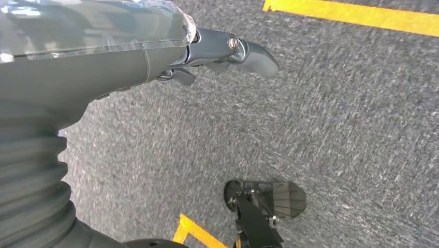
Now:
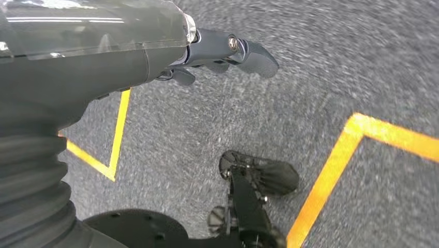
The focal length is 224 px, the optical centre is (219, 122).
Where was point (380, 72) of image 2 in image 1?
[370, 80]
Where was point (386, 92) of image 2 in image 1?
[380, 98]
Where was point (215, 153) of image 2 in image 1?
[219, 182]
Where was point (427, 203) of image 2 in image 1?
out of view
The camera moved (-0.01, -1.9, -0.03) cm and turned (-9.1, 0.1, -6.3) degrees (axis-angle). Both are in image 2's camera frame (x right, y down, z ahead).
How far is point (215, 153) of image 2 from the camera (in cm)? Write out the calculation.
In image 1: (219, 182)
Lens distortion: small
With the camera's turn undone = (219, 182) rotated by (9.1, -0.1, 6.3) degrees = (214, 145)
Parallax in y = 145 - 153 = -8 px, too small to triangulate
Depth by eye ≈ 51.7 cm
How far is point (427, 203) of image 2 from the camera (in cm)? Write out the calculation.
In image 1: out of view, so can't triangulate
Depth by eye ≈ 34.3 cm
